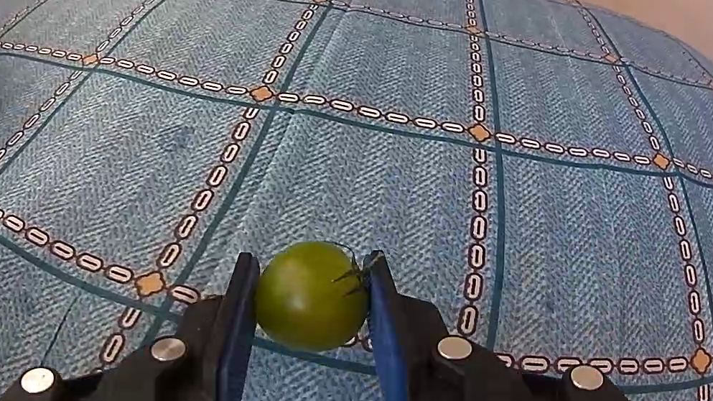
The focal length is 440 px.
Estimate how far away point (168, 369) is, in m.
0.071
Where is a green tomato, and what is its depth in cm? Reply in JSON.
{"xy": [309, 295], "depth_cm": 10.3}
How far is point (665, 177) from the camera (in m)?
0.207
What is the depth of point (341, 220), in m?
0.196
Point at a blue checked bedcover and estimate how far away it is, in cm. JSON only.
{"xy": [161, 104], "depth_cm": 24.7}
